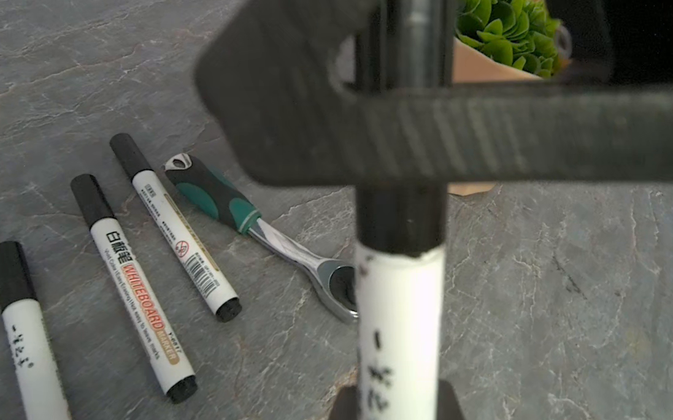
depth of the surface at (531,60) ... 0.24 metres
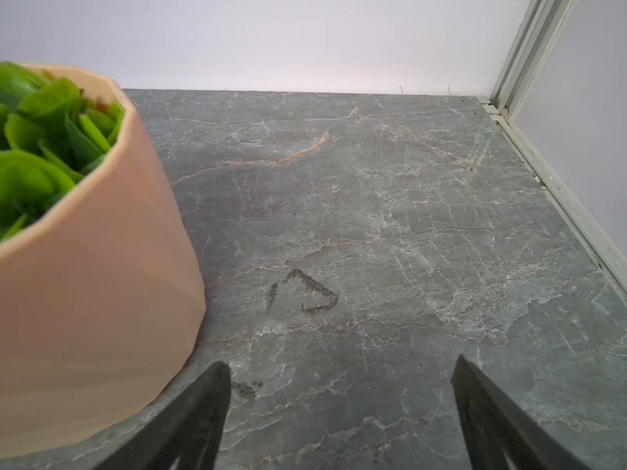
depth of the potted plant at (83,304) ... 0.09 metres
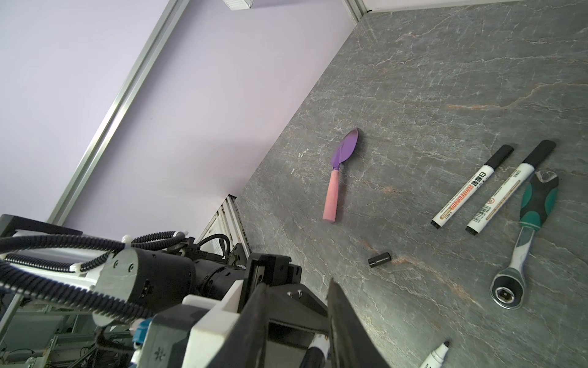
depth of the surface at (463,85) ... 0.35 metres
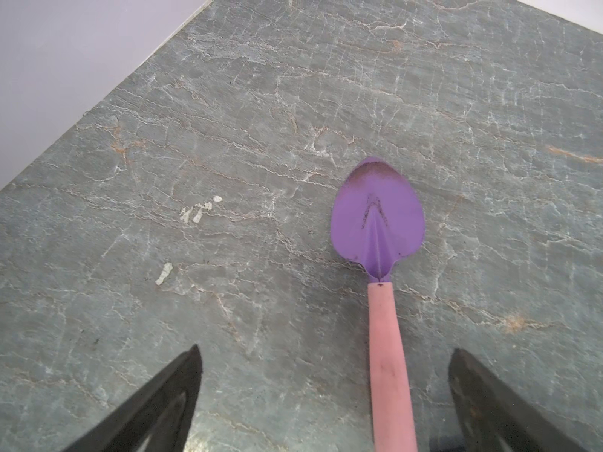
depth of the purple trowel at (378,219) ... 0.19 metres
